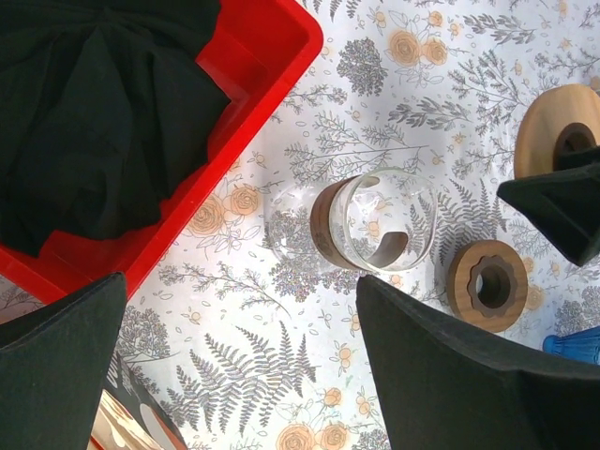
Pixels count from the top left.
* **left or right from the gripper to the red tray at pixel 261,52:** right
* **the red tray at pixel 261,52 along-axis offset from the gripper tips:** 280 millimeters
